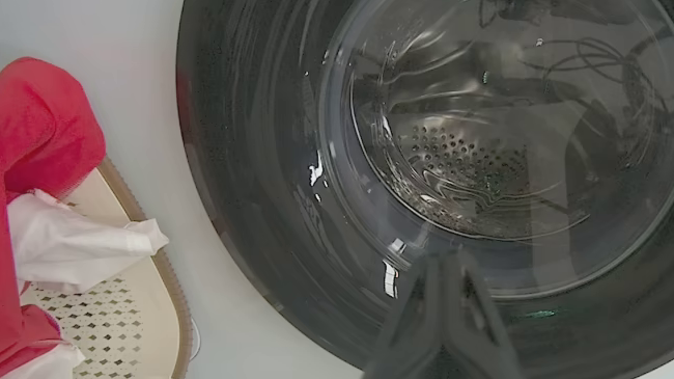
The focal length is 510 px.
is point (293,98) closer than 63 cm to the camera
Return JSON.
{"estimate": true}
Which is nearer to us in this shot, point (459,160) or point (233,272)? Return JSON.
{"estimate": "point (459,160)"}
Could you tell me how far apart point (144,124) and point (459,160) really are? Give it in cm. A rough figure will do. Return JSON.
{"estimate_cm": 26}
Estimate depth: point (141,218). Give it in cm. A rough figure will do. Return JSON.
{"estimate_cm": 48}
